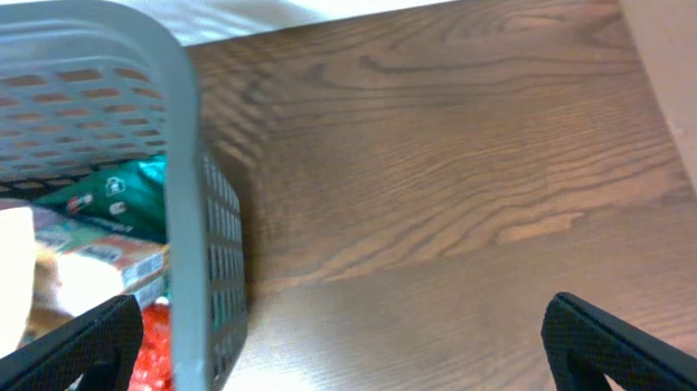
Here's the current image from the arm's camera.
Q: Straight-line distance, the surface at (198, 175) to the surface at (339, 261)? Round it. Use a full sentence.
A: A straight line from the surface at (198, 175) to the surface at (339, 261) would be 11 inches long.
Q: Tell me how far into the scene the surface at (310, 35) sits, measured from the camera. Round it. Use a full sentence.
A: The surface at (310, 35) has a depth from the camera of 20 inches.
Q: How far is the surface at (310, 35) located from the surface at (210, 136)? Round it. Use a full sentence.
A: The distance from the surface at (310, 35) to the surface at (210, 136) is 8 inches.
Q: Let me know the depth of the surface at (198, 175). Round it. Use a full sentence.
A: The distance between the lens and the surface at (198, 175) is 7 inches.
